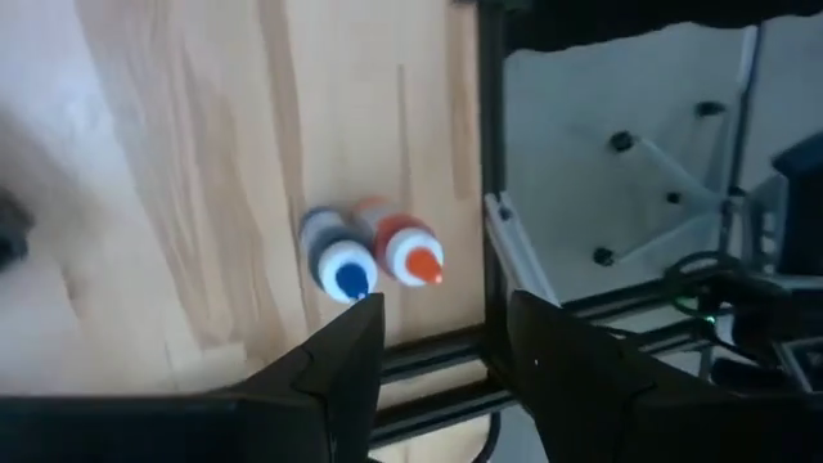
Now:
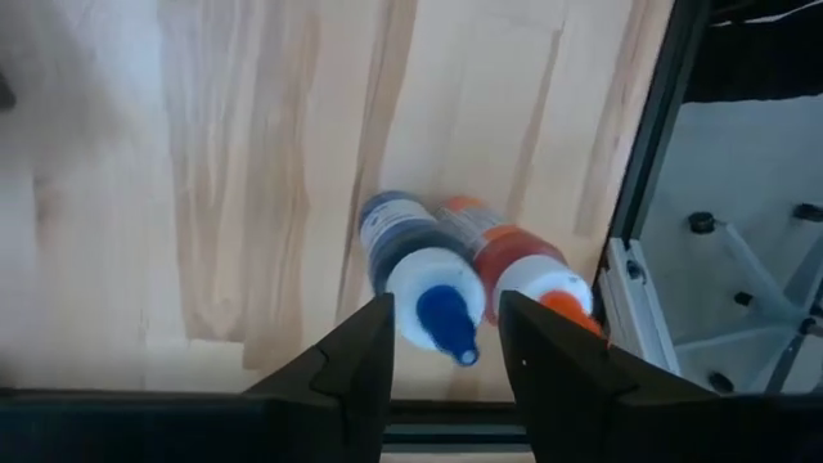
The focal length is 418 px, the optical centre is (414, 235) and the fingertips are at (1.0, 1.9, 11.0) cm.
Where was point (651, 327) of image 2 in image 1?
[523, 254]
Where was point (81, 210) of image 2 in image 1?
[100, 282]
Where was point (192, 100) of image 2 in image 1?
[156, 184]
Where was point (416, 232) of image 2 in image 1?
[329, 237]
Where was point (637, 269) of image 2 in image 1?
[506, 213]
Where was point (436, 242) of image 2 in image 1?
[341, 238]
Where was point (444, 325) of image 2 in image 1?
[353, 286]
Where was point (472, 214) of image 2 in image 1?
[372, 210]
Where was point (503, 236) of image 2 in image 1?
[386, 222]
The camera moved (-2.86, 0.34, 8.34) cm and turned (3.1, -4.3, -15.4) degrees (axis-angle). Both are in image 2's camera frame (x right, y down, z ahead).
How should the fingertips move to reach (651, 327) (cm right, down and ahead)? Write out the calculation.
Same point in image 1: (523, 254)
Lens distortion: small
Corrected for the turn = (523, 254) rotated by (-3.1, 4.3, 15.4) degrees = (545, 311)
Disparity in x = 545 - 651 = -106 px
Pixels from centre = 545 - 414 = 131 px
Depth = (focal length · move right - pixels from centre · move ahead) / disparity = (418 · (-2.86) - 131 · 8.34) / (-106) = (-1195.48 - 1092.54) / (-106) = -2288.02 / (-106) = 21.6 cm
Right of the camera ≈ 12.4 cm
Down from the camera ≈ 4.8 cm
Offset = (right, down, depth) - fingertips = (12.4, 4.8, 21.6) - (1.0, 1.9, 11.0) = (11.4, 2.9, 10.6) cm
Between the fingers? no
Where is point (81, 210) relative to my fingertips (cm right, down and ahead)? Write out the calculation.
Same point in image 1: (100, 282)
Lens distortion: small
Corrected for the turn = (100, 282) rotated by (-3.1, 4.3, 15.4) degrees = (142, 225)
Disparity in x = 142 - 81 = 61 px
Pixels from centre = 142 - 414 = -272 px
Depth = (focal length · move right - pixels from centre · move ahead) / disparity = (418 · (-2.86) - (-272) · 8.34) / 61 = (-1195.48 - (-2268.48)) / 61 = 1073 / 61 = 17.6 cm
Right of the camera ≈ -14.2 cm
Down from the camera ≈ -1.1 cm
Offset = (right, down, depth) - fingertips = (-14.2, -1.1, 17.6) - (1.0, 1.9, 11.0) = (-15.2, -3.0, 6.6) cm
Between the fingers? no
